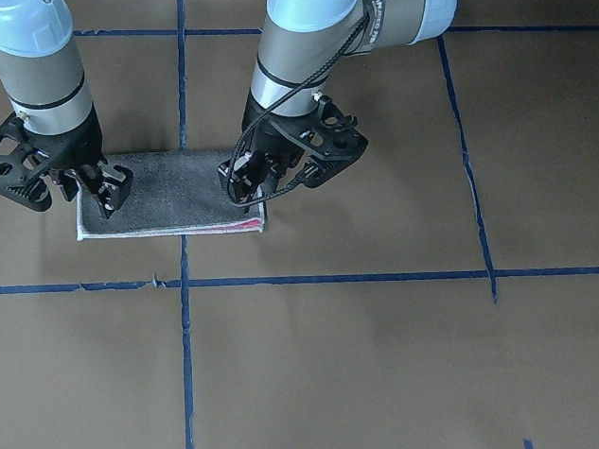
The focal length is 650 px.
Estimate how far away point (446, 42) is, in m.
1.012
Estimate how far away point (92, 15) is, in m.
1.006
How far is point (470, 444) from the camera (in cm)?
76.7
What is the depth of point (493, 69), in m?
0.998
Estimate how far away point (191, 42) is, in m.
0.982
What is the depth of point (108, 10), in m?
1.009
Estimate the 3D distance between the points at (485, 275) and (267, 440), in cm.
35.8
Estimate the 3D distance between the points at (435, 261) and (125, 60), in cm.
52.6
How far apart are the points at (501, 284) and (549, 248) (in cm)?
9.4
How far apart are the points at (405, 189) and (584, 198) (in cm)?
25.4
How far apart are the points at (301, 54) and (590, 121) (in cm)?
58.8
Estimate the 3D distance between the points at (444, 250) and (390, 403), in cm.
21.8
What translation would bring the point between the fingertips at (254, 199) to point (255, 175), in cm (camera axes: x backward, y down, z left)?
6.4, -2.9, 0.1
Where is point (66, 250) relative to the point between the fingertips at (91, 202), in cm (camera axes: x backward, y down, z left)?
-3.3, 6.2, 3.9
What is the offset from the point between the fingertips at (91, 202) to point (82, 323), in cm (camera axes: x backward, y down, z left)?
0.4, 15.0, 1.0
